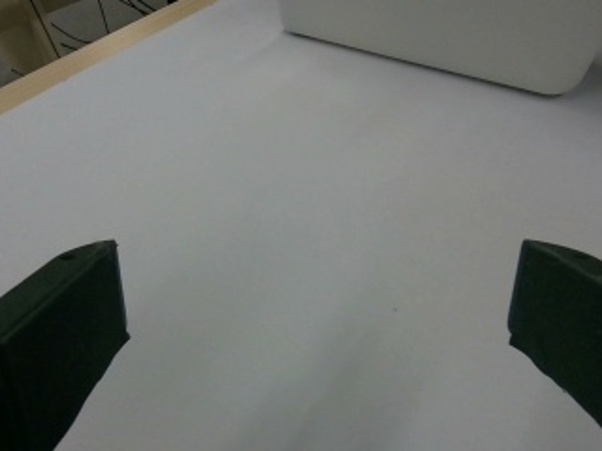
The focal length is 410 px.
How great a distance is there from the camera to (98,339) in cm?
7.8

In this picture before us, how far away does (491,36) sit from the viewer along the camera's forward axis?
11.87 inches

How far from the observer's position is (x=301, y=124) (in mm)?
306

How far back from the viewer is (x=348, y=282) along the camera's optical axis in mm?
213

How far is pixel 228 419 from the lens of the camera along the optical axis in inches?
6.63

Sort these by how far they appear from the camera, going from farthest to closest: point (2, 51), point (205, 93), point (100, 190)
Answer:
point (2, 51) > point (205, 93) > point (100, 190)

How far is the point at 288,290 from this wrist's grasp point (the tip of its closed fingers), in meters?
0.100

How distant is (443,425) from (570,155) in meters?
0.205

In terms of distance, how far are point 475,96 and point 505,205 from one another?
11.8 cm

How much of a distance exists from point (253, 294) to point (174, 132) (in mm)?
159

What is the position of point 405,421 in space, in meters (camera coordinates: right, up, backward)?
(0.042, -0.080, -0.167)

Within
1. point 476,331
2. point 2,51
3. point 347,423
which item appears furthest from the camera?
point 2,51

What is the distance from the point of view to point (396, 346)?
18.9 cm

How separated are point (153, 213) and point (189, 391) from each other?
0.382 feet

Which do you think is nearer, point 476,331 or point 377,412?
point 377,412

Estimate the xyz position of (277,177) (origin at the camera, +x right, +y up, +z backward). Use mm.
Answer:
(-16, 31, -268)

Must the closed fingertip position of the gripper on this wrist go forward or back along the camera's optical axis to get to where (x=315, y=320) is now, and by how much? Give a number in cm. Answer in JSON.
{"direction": "forward", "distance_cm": 8.5}

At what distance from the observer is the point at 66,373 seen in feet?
0.224

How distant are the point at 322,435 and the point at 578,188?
0.694 feet

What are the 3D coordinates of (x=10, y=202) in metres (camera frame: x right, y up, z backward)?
(-0.189, 0.015, -0.256)

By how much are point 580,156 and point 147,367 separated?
0.947 ft

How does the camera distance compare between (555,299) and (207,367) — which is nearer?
(555,299)

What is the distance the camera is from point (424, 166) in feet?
0.888

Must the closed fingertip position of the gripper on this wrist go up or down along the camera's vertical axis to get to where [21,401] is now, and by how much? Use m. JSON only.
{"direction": "down", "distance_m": 0.019}

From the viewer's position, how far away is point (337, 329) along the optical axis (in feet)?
0.640

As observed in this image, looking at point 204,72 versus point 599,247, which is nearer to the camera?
point 599,247

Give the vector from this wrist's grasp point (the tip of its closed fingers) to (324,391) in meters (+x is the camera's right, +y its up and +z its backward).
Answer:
(0.005, -0.064, -0.062)
